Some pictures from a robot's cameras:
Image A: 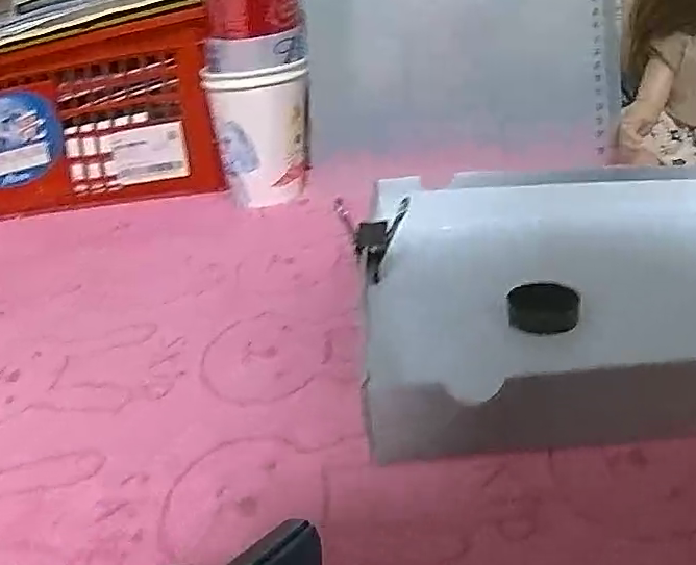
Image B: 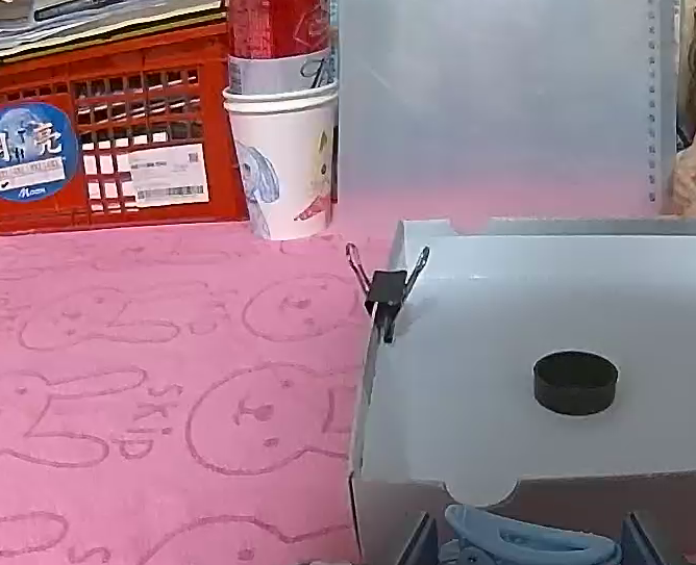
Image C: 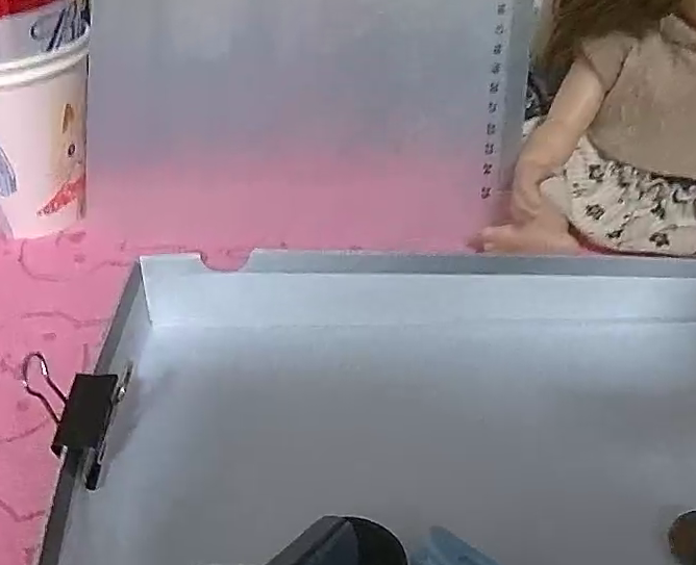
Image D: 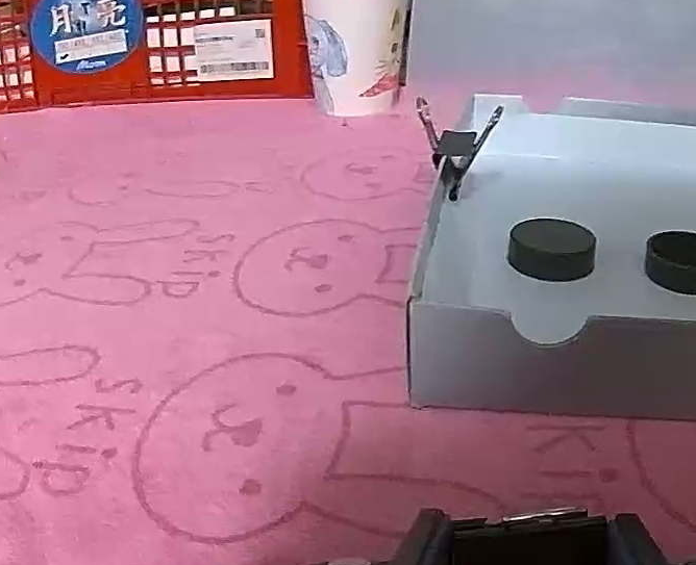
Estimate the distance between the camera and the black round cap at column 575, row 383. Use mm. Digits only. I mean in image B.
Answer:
293
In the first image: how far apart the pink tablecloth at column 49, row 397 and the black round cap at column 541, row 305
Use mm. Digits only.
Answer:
233
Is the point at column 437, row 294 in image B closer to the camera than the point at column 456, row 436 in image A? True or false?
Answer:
false
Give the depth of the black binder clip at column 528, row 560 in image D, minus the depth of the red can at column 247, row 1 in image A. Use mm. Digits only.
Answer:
-336
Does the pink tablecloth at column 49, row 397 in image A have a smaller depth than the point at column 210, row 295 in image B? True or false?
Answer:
true
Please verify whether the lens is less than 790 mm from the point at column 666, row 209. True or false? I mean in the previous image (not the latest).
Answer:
true
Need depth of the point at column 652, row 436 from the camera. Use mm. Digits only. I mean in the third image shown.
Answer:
268
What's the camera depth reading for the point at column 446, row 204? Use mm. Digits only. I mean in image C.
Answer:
386
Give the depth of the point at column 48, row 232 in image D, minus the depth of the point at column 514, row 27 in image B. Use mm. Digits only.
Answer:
-128
